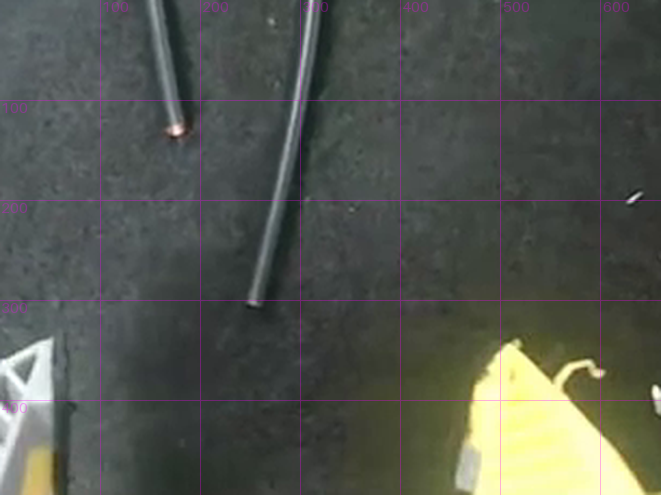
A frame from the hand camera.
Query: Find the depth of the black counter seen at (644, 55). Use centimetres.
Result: 15.3 cm
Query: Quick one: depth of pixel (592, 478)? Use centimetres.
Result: 10.8 cm
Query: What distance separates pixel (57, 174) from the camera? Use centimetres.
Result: 14.5 cm
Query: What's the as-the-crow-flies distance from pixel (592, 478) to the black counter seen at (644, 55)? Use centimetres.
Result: 7.1 cm
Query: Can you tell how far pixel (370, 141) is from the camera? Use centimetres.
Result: 14.9 cm
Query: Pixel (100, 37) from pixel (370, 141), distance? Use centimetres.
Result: 4.4 cm
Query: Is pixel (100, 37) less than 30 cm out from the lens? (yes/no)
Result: yes
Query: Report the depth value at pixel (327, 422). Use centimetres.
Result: 14.4 cm
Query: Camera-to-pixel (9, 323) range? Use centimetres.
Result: 14.2 cm
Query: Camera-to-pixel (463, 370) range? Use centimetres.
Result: 14.7 cm
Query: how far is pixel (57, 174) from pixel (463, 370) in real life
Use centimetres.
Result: 6.6 cm
